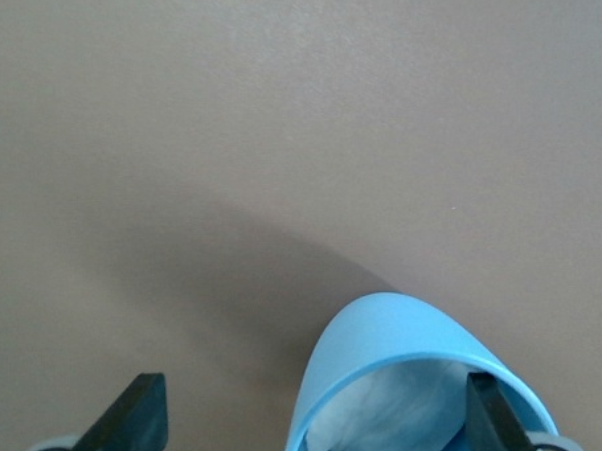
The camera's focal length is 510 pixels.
Aligning the claw with the cup @ [379, 359] in the gripper frame takes 19 millimetres right and 15 millimetres up.
The range from the camera to the cup @ [379, 359] is 148 millimetres.
